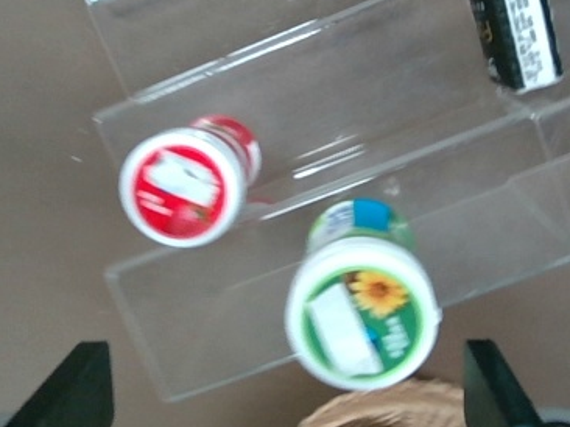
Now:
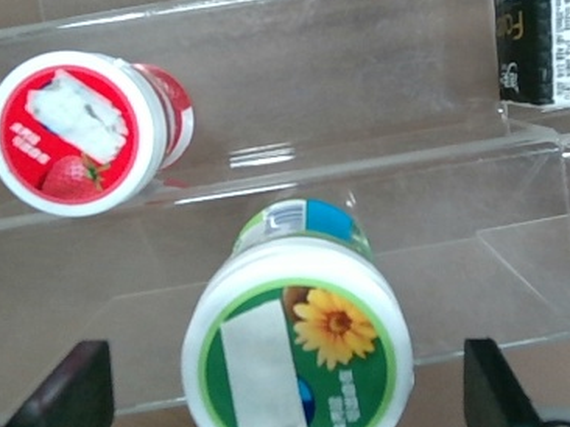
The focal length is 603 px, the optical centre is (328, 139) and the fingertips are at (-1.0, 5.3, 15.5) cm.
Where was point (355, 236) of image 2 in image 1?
[390, 223]
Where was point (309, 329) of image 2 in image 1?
[363, 297]
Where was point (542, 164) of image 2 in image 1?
[525, 135]
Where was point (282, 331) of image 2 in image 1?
[346, 301]
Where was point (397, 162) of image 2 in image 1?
[415, 157]
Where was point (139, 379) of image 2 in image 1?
[259, 347]
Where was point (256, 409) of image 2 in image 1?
[341, 351]
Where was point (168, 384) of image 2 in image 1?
[280, 347]
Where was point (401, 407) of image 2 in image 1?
[433, 334]
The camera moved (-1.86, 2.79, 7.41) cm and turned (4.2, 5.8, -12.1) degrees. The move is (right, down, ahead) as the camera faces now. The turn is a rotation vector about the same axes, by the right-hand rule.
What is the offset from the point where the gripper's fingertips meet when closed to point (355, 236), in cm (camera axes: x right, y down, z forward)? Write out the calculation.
Same point in image 1: (390, 223)
Lens distortion: small
Corrected for the turn = (390, 223) rotated by (-4.2, -5.8, 12.1) degrees = (306, 273)
Disparity in x = 306 − 355 = -49 px
Pixels from centre = 306 − 328 = -22 px
Depth = (focal length × move right − pixels from centre × move ahead) ÷ disparity = (603 × (-1.86) − (-22) × 7.41) ÷ (-49) = (-1121.58 − (-163.02)) ÷ (-49) = -958.56 ÷ (-49) = 19.6 cm
Right of the camera = (x − centre x) × depth ÷ focal length = (355 − 328) × 19.6 ÷ 603 = 0.9 cm
Down from the camera = (y − centre y) × depth ÷ focal length = (236 − 139) × 19.6 ÷ 603 = 3.2 cm
From the fingertips = (right, down, depth) − fingertips = (0.9, 3.2, 19.6) − (-1.0, 5.3, 15.5) = (1.9, -2.1, 4.1) cm
Between the fingers? no
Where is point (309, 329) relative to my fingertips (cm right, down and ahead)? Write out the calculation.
Same point in image 1: (363, 297)
Lens distortion: small
Corrected for the turn = (363, 297) rotated by (-4.2, -5.8, 12.1) degrees = (263, 343)
Disparity in x = 263 − 309 = -46 px
Pixels from centre = 263 − 328 = -65 px
Depth = (focal length × move right − pixels from centre × move ahead) ÷ disparity = (603 × (-1.86) − (-65) × 7.41) ÷ (-46) = (-1121.58 − (-481.65)) ÷ (-46) = -639.93 ÷ (-46) = 13.9 cm
Right of the camera = (x − centre x) × depth ÷ focal length = (309 − 328) × 13.9 ÷ 603 = -0.4 cm
Down from the camera = (y − centre y) × depth ÷ focal length = (329 − 139) × 13.9 ÷ 603 = 4.4 cm
From the fingertips = (right, down, depth) − fingertips = (-0.4, 4.4, 13.9) − (-1.0, 5.3, 15.5) = (0.6, -0.9, -1.6) cm
Between the fingers? maybe
